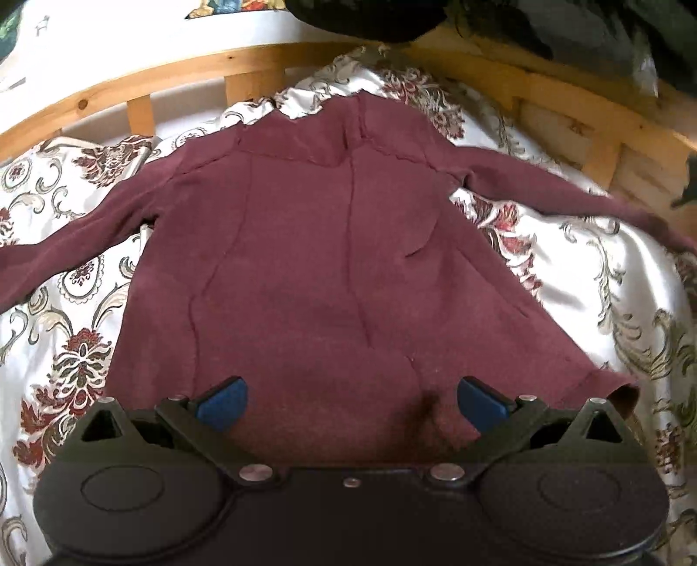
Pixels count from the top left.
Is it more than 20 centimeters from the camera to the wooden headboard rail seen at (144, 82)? Yep
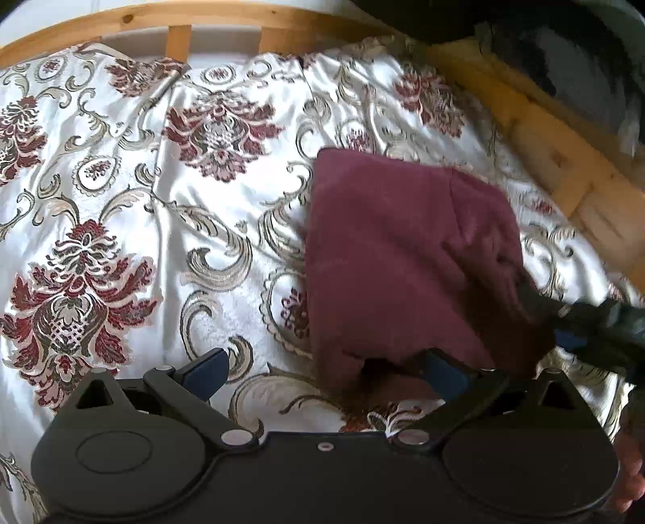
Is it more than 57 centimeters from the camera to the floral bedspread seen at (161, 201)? Nope
